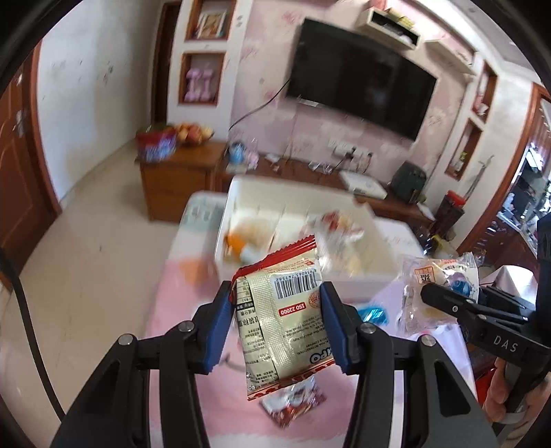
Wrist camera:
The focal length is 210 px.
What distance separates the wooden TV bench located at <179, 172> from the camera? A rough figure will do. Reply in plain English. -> Its depth is about 106 cm.
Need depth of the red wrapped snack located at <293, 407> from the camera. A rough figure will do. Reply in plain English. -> It's 22 cm away.
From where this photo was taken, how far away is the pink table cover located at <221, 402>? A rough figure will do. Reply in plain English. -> The depth is 21 cm.
